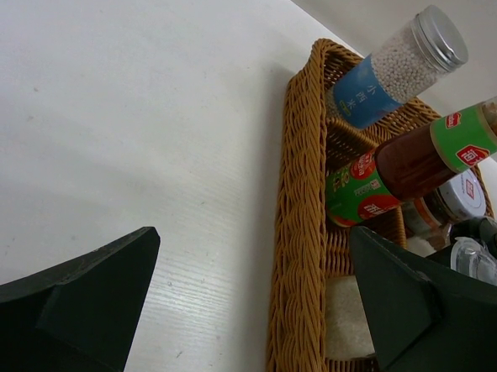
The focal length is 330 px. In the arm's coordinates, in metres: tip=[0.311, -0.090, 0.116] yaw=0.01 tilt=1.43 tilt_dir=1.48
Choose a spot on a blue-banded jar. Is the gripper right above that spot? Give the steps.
Blue-banded jar: pixel (395, 67)
Spot straight below the gripper: (171, 285)
Offset right in the image ≈ 0.132 m
Offset up in the image ≈ 0.182 m
Image right, in the arm's axes = (cos(yaw), sin(yaw)) = (cos(0.01), sin(0.01)) = (1.000, 0.010)
Image up, in the arm's axes = (-sin(yaw), cos(yaw)) = (-0.010, 1.000)
Move = offset right × image right + offset up × image up = 0.132 × (1.000, 0.010) + 0.182 × (-0.010, 1.000) = (0.130, 0.183) m
Target = tip + move = (0.311, -0.090) + (0.130, 0.183) = (0.441, 0.093) m
Length of the move = √(0.130² + 0.183²) = 0.224 m
Lined up (within 0.02 m)? 0.224 ≥ 0.02, so no
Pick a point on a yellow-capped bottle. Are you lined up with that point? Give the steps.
Yellow-capped bottle: pixel (420, 155)
Spot straight below the gripper: (171, 285)
Offset right in the image ≈ 0.123 m
Offset up in the image ≈ 0.080 m
Image right, in the arm's axes = (cos(yaw), sin(yaw)) = (cos(0.01), sin(0.01)) = (1.000, 0.010)
Image up, in the arm's axes = (-sin(yaw), cos(yaw)) = (-0.010, 1.000)
Move = offset right × image right + offset up × image up = 0.123 × (1.000, 0.010) + 0.080 × (-0.010, 1.000) = (0.122, 0.081) m
Target = tip + move = (0.311, -0.090) + (0.122, 0.081) = (0.433, -0.009) m
Length of the move = √(0.122² + 0.081²) = 0.146 m
Lined up (within 0.02 m)? 0.146 ≥ 0.02, so no
